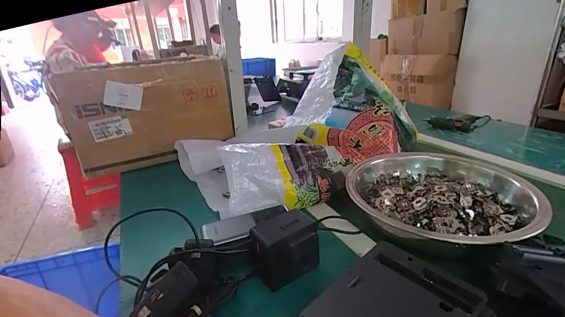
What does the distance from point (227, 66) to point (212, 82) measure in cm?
9.5

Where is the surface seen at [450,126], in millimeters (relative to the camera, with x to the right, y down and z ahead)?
(507, -97, 904)

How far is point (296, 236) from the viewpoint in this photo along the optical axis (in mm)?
355

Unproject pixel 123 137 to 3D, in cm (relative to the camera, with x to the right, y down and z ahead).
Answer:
(-38.5, -5.2, 72.4)

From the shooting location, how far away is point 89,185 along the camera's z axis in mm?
2073

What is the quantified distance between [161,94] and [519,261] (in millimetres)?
740

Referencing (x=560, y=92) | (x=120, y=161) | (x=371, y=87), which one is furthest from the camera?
(x=560, y=92)

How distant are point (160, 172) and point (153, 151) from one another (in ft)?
0.200

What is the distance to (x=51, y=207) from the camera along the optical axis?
7.463 feet

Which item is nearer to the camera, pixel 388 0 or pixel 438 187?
pixel 438 187

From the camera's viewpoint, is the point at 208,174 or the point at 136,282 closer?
the point at 136,282

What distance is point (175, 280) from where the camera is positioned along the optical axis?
31.5 cm

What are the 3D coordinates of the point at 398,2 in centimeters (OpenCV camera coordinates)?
(92.9, -124.9, 238.9)

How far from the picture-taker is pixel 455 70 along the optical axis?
2199 millimetres

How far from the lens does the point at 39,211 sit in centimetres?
226.8

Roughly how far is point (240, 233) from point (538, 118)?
1.961 m

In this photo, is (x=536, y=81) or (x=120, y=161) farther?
(x=536, y=81)

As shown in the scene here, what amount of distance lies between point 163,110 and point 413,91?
222.8 cm

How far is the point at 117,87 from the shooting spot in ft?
2.229

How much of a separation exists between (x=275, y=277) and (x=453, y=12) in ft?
7.857

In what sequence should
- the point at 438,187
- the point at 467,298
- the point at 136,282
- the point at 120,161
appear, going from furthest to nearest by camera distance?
the point at 120,161 → the point at 438,187 → the point at 136,282 → the point at 467,298

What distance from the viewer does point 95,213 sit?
6.674ft

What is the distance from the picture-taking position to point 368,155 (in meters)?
0.627
